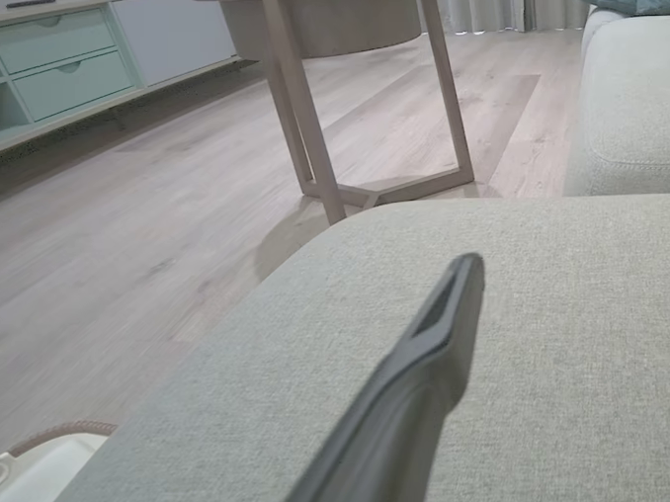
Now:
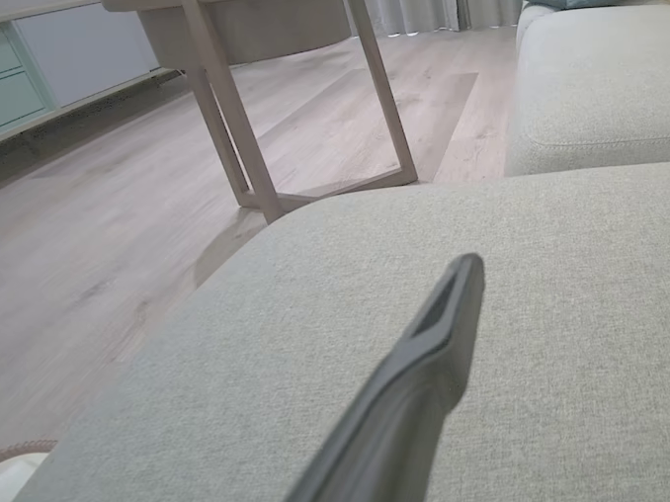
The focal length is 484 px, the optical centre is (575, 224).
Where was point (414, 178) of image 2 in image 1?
[471, 178]
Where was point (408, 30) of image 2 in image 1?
[475, 28]
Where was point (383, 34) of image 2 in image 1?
[451, 31]
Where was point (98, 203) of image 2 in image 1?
[173, 180]
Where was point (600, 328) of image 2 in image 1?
out of view
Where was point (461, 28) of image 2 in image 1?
[527, 29]
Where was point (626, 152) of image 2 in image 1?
out of view
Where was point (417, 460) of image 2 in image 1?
on the gripper
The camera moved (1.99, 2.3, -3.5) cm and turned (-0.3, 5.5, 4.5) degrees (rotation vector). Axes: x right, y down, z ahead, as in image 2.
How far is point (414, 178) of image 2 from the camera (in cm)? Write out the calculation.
Same point in image 1: (471, 178)
Lens distortion: small
With the camera's turn undone = (471, 178) rotated by (0.3, -5.5, -4.5) degrees = (418, 185)
Shift in y = 185 - 178 = 7 px, too small to triangulate
Depth by eye: about 132.4 cm
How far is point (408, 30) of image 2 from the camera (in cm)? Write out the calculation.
Same point in image 1: (475, 28)
Lens distortion: small
With the camera's turn undone = (475, 28) rotated by (0.3, -5.5, -4.5) degrees = (409, 30)
Shift in x = 409 - 408 = 1 px, too small to triangulate
Depth by eye: about 353.5 cm
